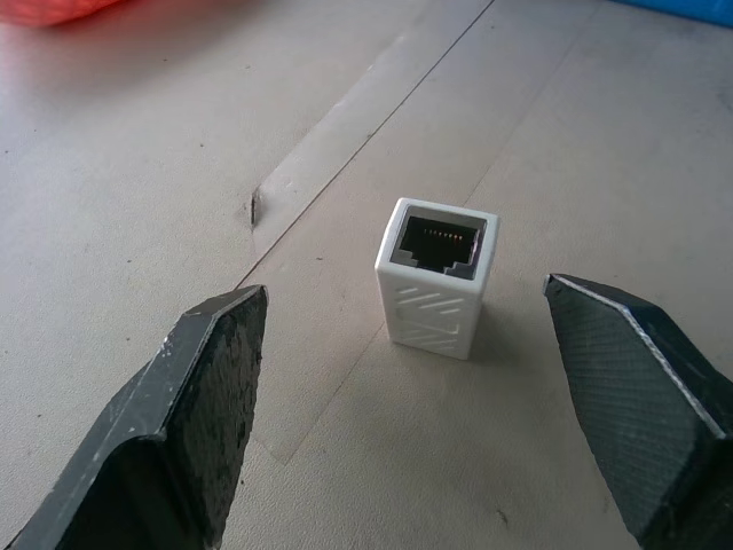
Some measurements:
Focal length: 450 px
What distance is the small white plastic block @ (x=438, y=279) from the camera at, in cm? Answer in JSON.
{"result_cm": 9.2}
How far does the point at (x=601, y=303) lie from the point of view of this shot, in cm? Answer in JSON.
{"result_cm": 7.9}
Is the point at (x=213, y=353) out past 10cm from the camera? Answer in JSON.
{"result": false}
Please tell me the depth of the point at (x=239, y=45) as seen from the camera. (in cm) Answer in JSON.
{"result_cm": 20.2}
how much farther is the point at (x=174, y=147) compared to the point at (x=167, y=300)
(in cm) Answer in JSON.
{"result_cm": 3.7}
